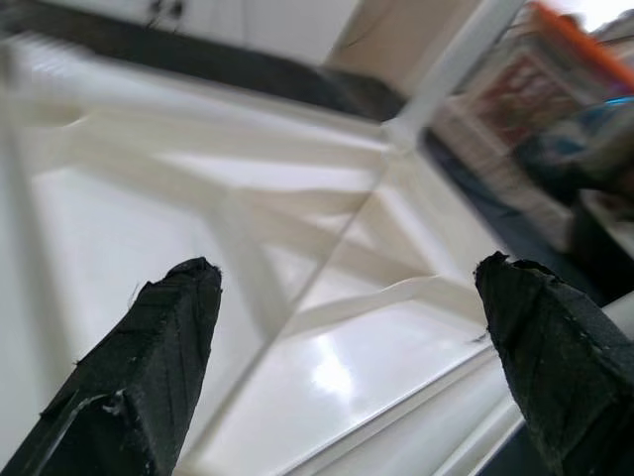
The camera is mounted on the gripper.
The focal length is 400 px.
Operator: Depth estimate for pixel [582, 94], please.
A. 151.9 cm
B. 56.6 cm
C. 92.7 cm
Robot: C
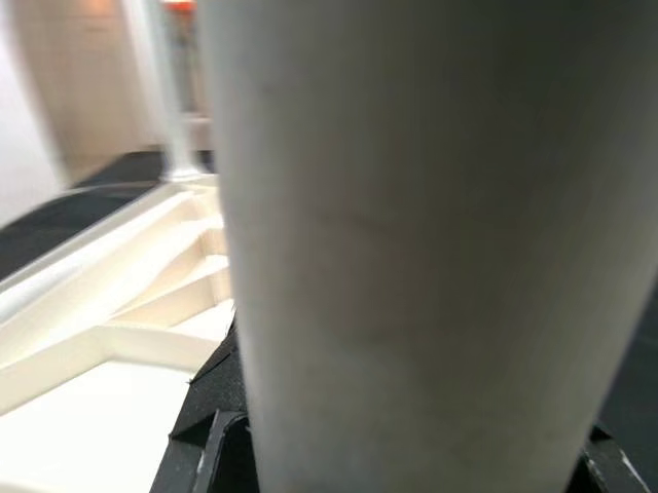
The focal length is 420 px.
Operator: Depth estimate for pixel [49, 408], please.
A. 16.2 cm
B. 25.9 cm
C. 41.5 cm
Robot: B
